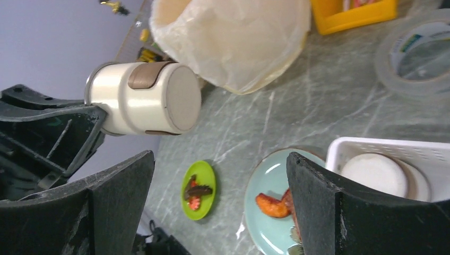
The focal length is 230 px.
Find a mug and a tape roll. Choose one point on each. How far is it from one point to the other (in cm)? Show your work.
Mug: pixel (143, 98), depth ~ 19.2 cm
Tape roll: pixel (419, 53), depth ~ 32.3 cm
Difference across the image ~ 35.1 cm
Depth difference = 32.3 - 19.2 = 13.1 cm
Total distance = sqrt(difference across the image**2 + depth difference**2) = sqrt(35.1**2 + 13.1**2) = 37.5 cm
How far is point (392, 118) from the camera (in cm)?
32.8
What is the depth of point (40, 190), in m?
0.222
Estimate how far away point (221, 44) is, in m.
0.389
